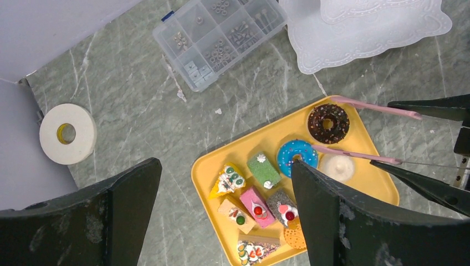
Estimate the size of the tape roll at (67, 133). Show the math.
True size: about 12.0 cm
Opposite edges: (68, 103), (68, 164)
Size in pixels = 164 - 103 = 61 px
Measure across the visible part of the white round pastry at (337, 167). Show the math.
True size: about 5.2 cm
Opposite edges: (322, 163), (354, 172)
Size in pixels = sqrt((354 - 322)^2 + (172 - 163)^2) = 33 px
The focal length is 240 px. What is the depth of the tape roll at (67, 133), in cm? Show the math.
Depth = focal length * true size / size in pixels = 240 * 12.0 / 61 = 47.2 cm
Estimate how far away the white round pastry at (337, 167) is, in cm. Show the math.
Depth = focal length * true size / size in pixels = 240 * 5.2 / 33 = 37.8 cm
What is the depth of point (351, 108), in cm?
40.6
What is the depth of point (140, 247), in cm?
11.9
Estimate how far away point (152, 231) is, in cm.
45.3
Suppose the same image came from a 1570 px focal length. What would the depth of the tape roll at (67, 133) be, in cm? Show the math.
Depth = focal length * true size / size in pixels = 1570 * 12.0 / 61 = 308.9 cm
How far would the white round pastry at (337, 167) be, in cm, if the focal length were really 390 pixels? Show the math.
Depth = focal length * true size / size in pixels = 390 * 5.2 / 33 = 61.5 cm
